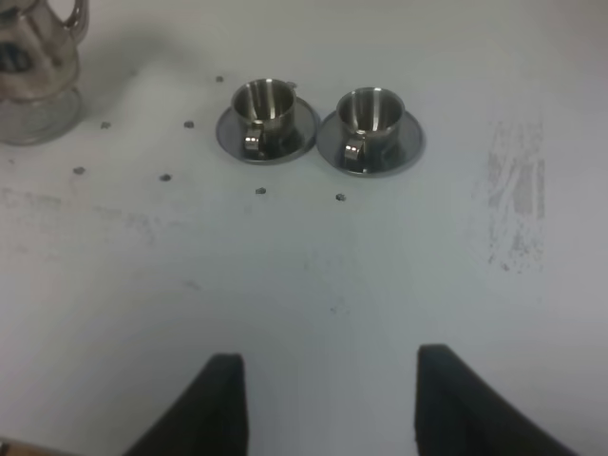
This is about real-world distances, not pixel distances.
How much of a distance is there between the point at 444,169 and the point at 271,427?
0.26 metres

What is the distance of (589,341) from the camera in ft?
1.27

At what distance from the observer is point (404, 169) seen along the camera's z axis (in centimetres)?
49.8

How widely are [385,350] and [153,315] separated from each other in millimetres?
168

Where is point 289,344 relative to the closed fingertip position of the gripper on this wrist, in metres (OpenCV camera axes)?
(-0.014, 0.049, 0.279)

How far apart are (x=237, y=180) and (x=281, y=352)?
17.4 cm

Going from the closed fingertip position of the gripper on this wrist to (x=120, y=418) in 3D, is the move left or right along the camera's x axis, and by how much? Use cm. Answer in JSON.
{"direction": "left", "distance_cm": 12.2}

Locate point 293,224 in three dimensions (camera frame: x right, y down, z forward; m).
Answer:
(-0.011, -0.004, 0.468)

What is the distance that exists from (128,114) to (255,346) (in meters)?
0.29

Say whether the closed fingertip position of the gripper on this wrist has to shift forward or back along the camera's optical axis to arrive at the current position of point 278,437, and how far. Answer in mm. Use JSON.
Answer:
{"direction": "forward", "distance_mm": 239}

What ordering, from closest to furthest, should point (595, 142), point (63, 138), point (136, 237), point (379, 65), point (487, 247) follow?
point (487, 247), point (136, 237), point (595, 142), point (63, 138), point (379, 65)

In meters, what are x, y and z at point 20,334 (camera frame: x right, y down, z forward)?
(-0.205, 0.076, 0.419)

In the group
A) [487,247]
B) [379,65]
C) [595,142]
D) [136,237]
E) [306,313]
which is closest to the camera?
[306,313]

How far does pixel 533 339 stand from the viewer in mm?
391

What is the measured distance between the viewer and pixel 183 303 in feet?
1.40

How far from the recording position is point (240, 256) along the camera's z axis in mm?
450

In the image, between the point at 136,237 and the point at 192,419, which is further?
the point at 136,237

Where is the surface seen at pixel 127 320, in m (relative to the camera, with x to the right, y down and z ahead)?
(-0.129, 0.066, 0.420)

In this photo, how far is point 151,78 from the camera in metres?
0.61

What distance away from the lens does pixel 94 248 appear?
466 millimetres

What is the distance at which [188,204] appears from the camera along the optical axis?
1.606ft

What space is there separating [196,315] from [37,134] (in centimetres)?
26.8

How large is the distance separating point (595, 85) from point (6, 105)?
1.885 ft

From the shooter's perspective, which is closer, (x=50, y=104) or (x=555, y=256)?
(x=555, y=256)

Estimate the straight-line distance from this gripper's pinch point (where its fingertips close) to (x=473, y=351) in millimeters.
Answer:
293

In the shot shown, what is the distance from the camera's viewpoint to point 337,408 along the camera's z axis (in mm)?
369
